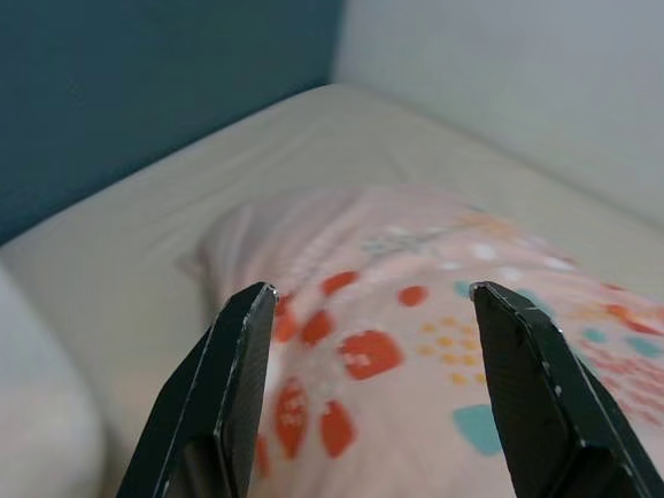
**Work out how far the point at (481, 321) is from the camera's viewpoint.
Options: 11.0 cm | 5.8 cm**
11.0 cm

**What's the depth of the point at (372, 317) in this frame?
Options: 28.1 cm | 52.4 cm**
28.1 cm

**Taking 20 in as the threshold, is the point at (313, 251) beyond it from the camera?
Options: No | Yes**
No

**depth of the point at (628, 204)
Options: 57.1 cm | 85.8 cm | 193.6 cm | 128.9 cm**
85.8 cm

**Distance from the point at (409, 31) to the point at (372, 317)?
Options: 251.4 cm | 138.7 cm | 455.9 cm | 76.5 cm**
76.5 cm

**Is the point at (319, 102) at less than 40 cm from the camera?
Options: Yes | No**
No

